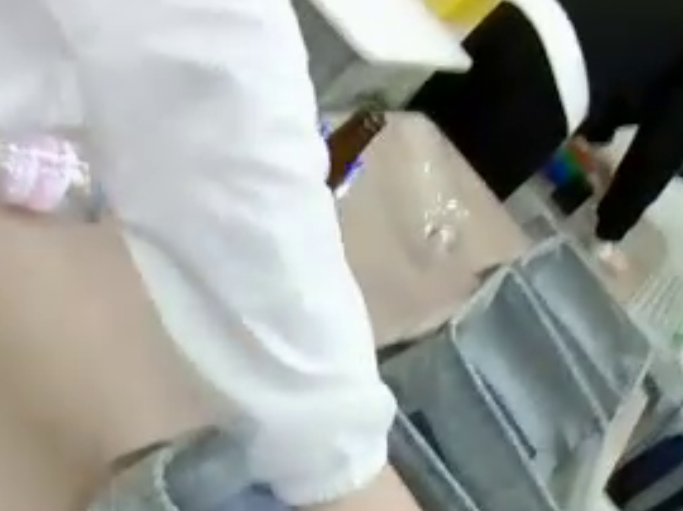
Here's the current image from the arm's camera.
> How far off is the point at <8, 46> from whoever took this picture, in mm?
671 millimetres
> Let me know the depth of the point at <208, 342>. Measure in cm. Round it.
48 centimetres
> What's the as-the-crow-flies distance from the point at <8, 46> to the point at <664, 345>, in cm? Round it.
212 centimetres
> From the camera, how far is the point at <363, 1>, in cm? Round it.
183 centimetres
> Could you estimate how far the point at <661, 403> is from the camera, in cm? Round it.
239 centimetres
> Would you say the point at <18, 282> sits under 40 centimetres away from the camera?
nope
